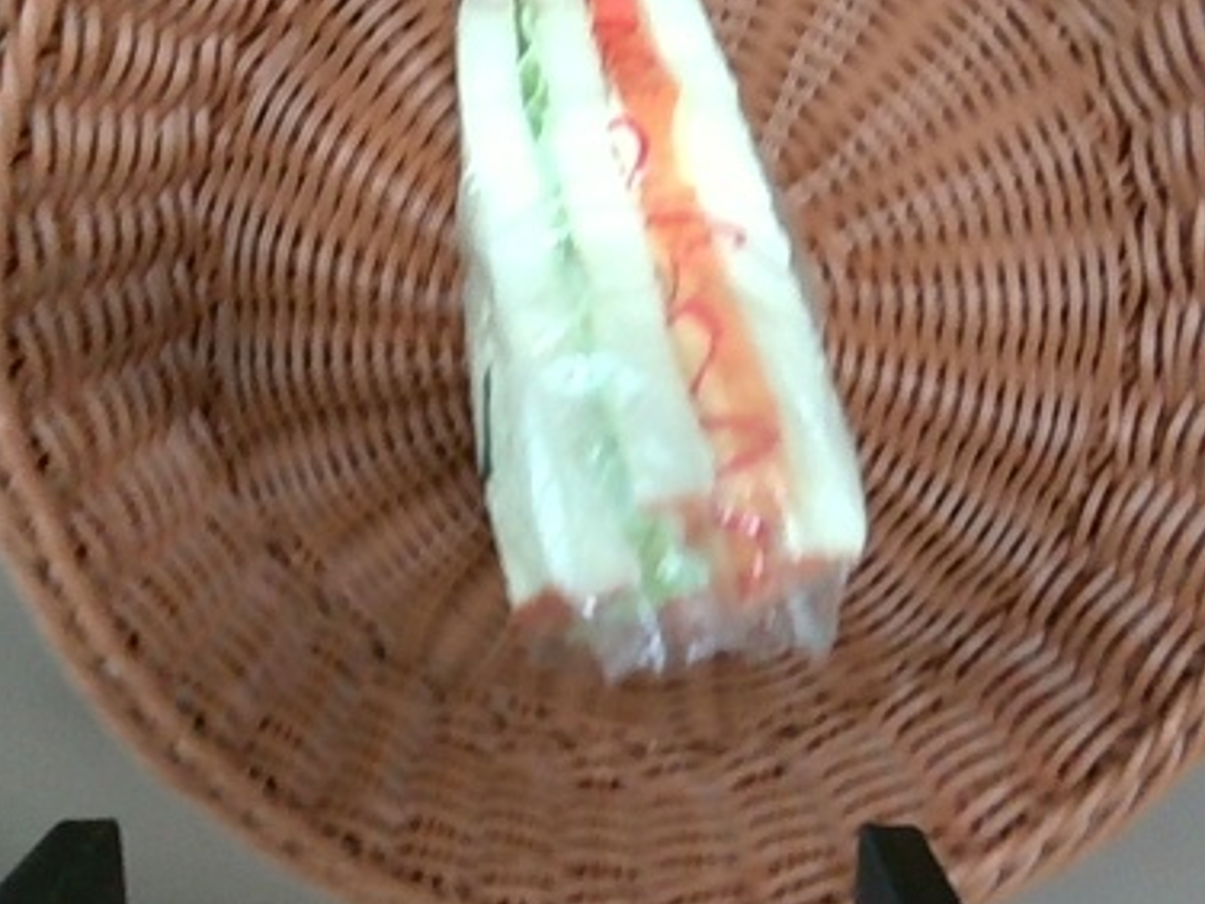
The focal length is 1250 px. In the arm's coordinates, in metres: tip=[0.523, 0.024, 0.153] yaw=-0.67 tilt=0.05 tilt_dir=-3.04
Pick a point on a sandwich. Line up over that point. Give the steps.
Sandwich: at (648, 318)
Where the gripper would land: (562, 534)
Gap right in the image ≈ 0.020 m
Gap up in the image ≈ 0.064 m
Image right, in the arm's axes = (cos(yaw), sin(yaw)) = (cos(-0.67), sin(-0.67)) = (0.784, -0.621)
Image up, in the arm's axes = (-sin(yaw), cos(yaw)) = (0.621, 0.784)
Move = gap right × image right + gap up × image up = 0.020 × (0.784, -0.621) + 0.064 × (0.621, 0.784) = (0.055, 0.038) m
New position = tip + move = (0.523, 0.024) + (0.055, 0.038) = (0.578, 0.062) m
Distance to move = √(0.055² + 0.038²) = 0.067 m
Lined up already (within 0.02 m)? 0.067 ≥ 0.02, so no
